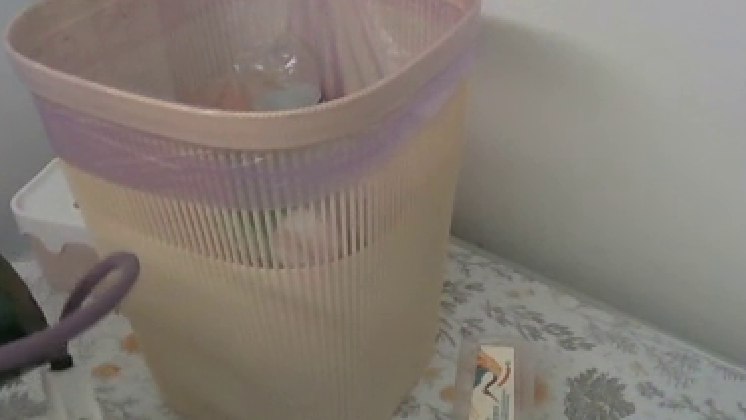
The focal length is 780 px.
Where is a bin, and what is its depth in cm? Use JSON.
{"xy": [289, 230], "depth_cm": 41.6}
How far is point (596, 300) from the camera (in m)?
0.724
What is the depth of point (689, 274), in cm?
70.9
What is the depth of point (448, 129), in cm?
48.6
